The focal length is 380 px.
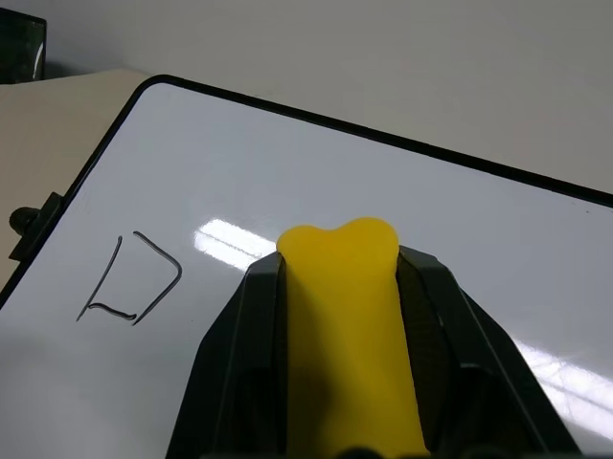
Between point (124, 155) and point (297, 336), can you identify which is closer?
point (297, 336)

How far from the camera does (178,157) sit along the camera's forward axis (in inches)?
6.54

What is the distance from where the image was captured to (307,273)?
9.4 cm

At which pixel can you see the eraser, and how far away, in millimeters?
[349,324], 88 millimeters

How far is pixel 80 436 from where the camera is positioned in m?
0.132

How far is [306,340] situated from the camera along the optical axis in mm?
88

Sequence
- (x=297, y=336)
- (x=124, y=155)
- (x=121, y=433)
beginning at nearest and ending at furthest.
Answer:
(x=297, y=336) < (x=121, y=433) < (x=124, y=155)

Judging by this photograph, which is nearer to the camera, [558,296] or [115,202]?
[558,296]

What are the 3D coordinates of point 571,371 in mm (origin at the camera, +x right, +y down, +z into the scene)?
(78, 42, 109)

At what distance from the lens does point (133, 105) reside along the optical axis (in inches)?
7.18

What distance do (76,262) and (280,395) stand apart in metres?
0.131

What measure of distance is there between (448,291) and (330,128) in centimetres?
9.8

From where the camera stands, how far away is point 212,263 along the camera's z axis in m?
0.146

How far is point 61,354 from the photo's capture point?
5.70 inches

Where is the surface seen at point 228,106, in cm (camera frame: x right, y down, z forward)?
(-3.3, -5.5, 17.0)

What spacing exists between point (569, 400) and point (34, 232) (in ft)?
0.679

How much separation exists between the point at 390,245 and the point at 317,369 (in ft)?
0.113

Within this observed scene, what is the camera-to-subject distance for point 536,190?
0.128 meters
